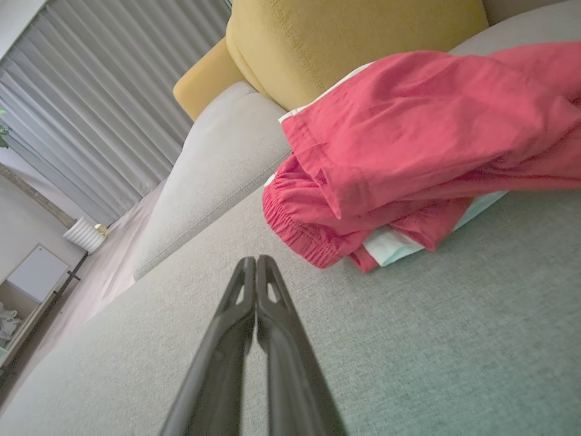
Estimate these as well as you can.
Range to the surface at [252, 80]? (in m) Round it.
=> about 1.73 meters
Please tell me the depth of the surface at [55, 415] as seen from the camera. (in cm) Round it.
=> about 29 centimeters
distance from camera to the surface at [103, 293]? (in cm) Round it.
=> about 184 centimeters
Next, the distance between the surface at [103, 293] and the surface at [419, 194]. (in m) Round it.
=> about 2.19 meters
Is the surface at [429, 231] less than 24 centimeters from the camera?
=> yes
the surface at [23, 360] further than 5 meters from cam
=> no
